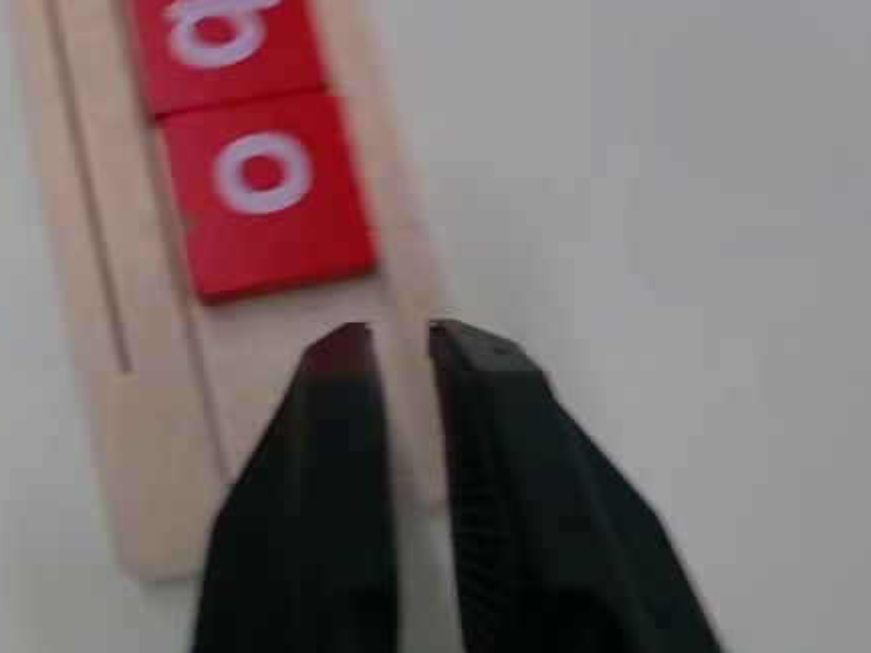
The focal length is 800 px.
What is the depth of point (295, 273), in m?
0.129
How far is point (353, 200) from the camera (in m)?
0.134
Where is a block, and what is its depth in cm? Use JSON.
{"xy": [263, 174], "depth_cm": 13.2}
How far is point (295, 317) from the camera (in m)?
0.134
